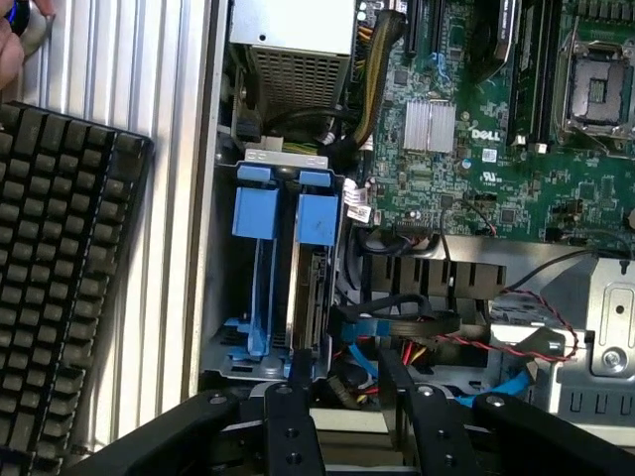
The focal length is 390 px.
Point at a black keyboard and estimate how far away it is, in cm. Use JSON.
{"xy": [69, 298], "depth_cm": 33.6}
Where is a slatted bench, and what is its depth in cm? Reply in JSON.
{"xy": [150, 69], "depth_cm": 36.3}
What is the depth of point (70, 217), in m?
0.33
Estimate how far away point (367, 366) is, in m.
0.25
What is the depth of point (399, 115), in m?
0.35
